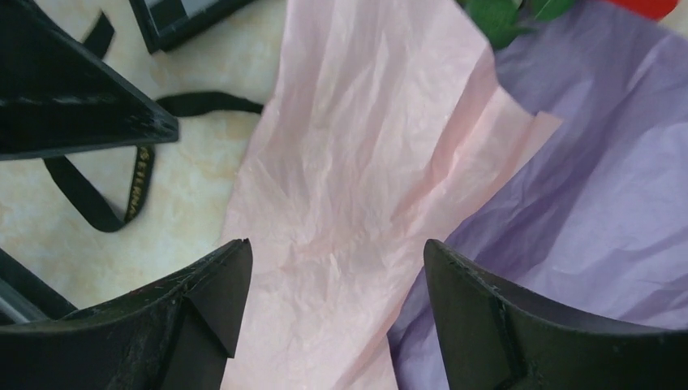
What's the depth to the point at <300, 110> in meters? Answer: approx. 0.260 m
From where this photo was taken, how far away is the point at <634, 140> in meters? Answer: approx. 0.189 m
Find how much deeper the point at <236, 369> is than the point at <419, 65> in this image. (in meters) Answer: approx. 0.061 m
